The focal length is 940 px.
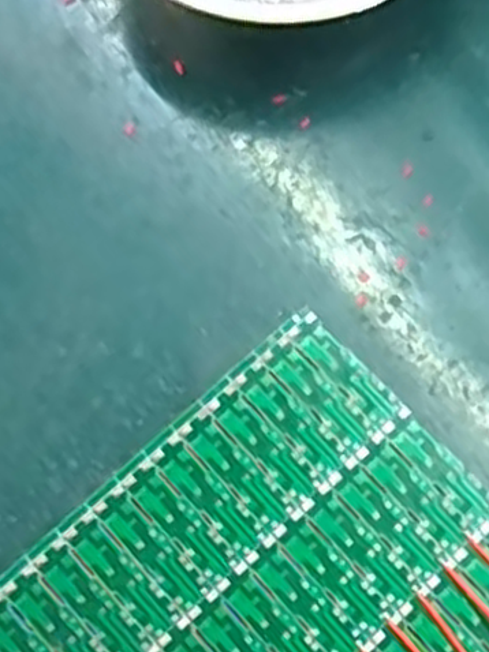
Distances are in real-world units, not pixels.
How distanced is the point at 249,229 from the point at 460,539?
0.390 ft

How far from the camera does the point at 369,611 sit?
258mm

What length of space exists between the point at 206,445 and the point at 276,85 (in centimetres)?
12.6

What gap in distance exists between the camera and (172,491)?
0.897 ft

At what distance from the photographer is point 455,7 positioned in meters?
0.322

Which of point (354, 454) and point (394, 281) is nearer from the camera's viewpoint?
point (354, 454)

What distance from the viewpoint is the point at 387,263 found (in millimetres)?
301

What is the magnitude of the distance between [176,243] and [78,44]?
0.078 m

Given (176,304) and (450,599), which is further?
(176,304)

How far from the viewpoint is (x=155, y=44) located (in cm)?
32.9

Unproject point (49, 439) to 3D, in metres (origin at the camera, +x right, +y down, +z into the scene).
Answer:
(-0.059, 0.035, 0.296)

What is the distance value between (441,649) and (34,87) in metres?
0.221

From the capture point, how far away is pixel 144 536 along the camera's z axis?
0.271 meters

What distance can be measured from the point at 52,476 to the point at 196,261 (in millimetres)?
80

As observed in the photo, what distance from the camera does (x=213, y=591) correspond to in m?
0.264

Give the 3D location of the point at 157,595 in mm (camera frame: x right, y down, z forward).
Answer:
(-24, 76, 266)

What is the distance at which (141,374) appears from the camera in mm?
298

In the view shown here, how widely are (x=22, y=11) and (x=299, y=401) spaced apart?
0.166 m

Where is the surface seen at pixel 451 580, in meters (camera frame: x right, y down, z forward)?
(0.058, 0.072, 0.258)

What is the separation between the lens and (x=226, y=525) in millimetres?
269

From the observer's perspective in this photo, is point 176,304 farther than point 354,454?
Yes
